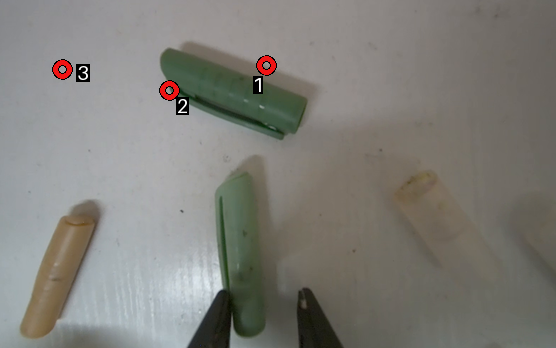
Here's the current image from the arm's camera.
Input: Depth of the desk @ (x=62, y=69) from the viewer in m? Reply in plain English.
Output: The camera is 0.101 metres from the desk @ (x=62, y=69).
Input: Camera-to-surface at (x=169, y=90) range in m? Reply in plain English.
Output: Looks like 0.097 metres.
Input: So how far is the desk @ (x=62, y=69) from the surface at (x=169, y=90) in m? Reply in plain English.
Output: Estimated: 0.054 metres.
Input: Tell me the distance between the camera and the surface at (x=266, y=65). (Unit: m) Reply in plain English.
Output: The camera is 0.093 metres from the surface at (x=266, y=65).
